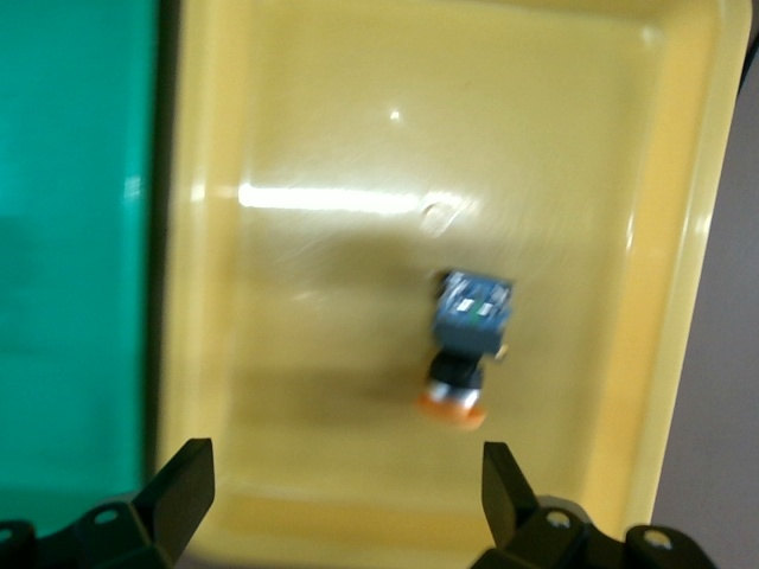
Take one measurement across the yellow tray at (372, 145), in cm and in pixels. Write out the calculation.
Real size ≈ 26.8 cm
Edges: (170, 267), (693, 290)
Size in pixels = √((693 − 170)² + (290 − 267)²) = 524 px
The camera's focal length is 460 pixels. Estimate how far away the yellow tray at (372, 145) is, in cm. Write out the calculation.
Distance from the camera = focal length × real size / size in pixels = 460 × 26.8 / 524 = 23.5 cm
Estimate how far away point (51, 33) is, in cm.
24.0
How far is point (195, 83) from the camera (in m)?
0.217
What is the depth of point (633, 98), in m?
0.247
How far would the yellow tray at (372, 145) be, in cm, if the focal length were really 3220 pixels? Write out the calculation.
Distance from the camera = focal length × real size / size in pixels = 3220 × 26.8 / 524 = 164.7 cm
